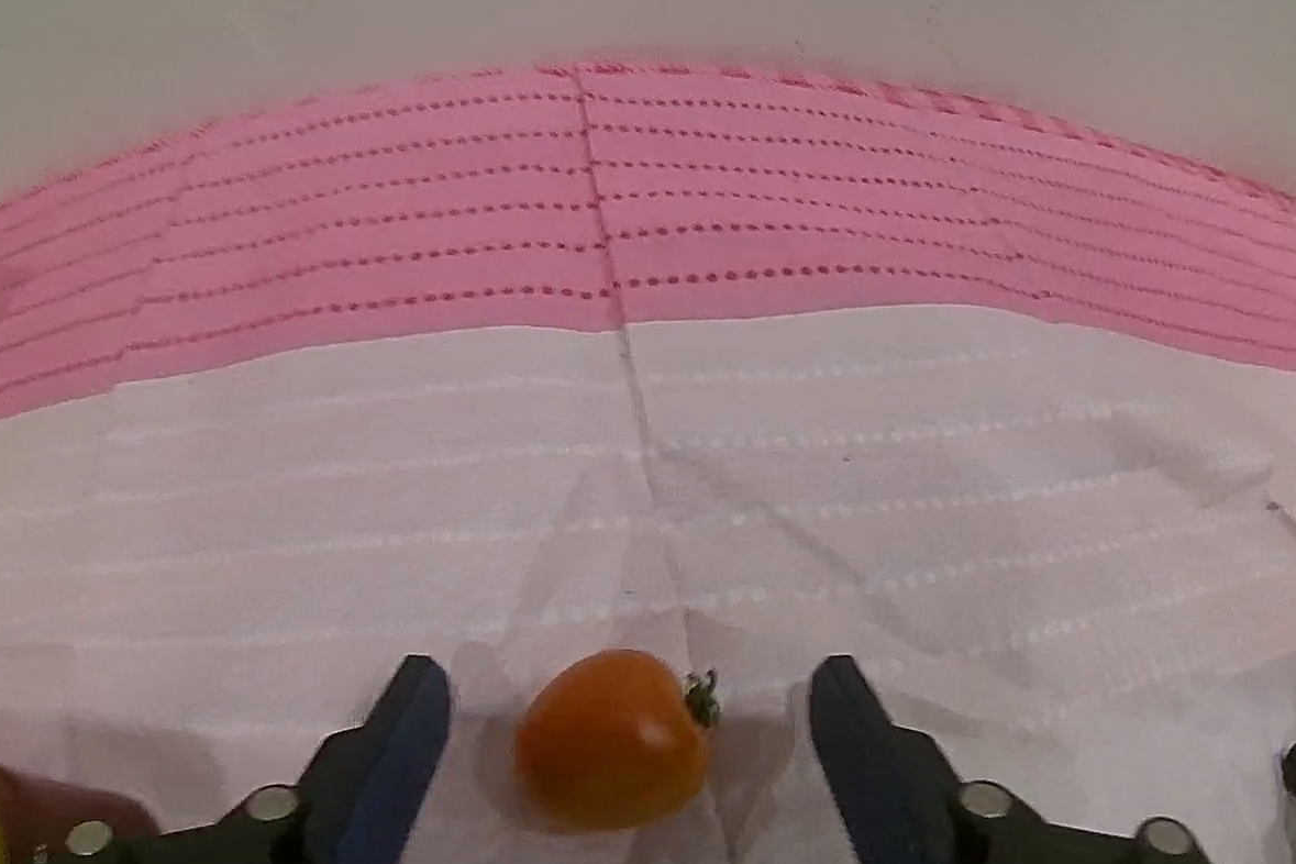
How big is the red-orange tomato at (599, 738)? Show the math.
Actual span ≈ 3.1 cm
Edges: (520, 727), (708, 754)
Span in the image = sqrt((708 - 520)^2 + (754 - 727)^2) = 190 px
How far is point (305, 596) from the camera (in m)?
0.129
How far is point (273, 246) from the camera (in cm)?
17.9
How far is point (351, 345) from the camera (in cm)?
16.0
